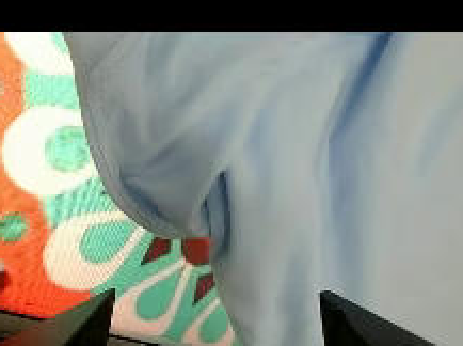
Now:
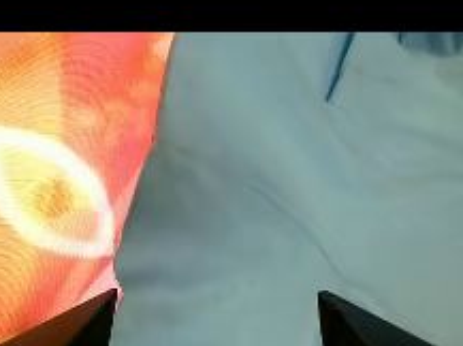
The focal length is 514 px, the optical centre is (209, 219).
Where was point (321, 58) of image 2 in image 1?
out of view
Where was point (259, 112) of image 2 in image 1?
out of view
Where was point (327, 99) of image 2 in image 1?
out of view
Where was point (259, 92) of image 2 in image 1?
out of view
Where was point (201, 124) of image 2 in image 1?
out of view
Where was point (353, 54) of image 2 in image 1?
out of view
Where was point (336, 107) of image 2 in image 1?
out of view
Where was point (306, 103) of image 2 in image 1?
out of view
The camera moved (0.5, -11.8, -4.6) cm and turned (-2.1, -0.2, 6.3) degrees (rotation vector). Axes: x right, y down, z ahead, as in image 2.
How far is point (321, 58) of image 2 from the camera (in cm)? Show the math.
Same point in image 1: out of view, so can't triangulate
Estimated depth ≈ 29.6 cm
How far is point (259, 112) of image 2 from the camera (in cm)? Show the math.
Same point in image 1: out of view, so can't triangulate
Estimated depth ≈ 28.4 cm
